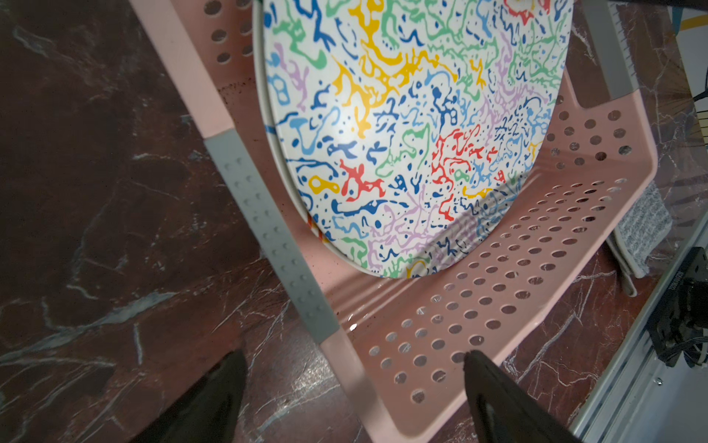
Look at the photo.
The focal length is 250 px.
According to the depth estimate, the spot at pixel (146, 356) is 14.1 centimetres from the camera.
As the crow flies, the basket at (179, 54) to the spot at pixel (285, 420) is 19.7 centimetres.
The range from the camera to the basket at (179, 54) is 8.1 centimetres.
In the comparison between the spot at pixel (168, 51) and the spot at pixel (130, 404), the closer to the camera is the spot at pixel (168, 51).
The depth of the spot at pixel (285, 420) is 16.7 centimetres.
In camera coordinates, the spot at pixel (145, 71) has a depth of 14.5 centimetres.
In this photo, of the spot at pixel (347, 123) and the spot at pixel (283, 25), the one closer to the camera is the spot at pixel (283, 25).
